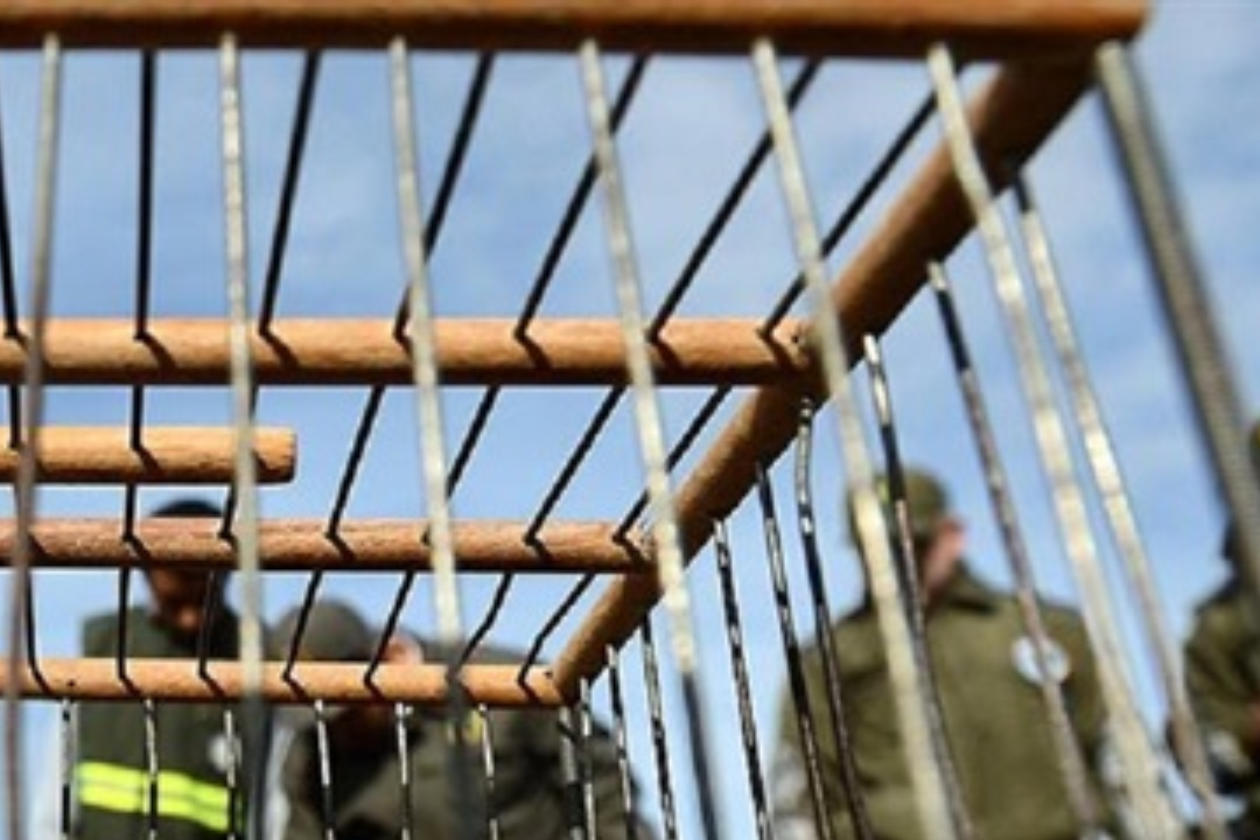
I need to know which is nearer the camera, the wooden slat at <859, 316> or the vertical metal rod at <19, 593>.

the vertical metal rod

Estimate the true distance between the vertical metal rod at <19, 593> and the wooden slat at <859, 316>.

about 18.9 cm

